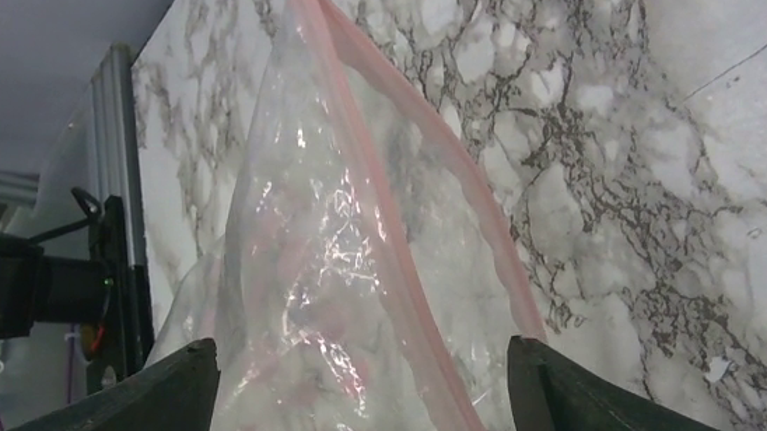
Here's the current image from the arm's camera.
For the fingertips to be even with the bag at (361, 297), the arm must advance 0.10 m.
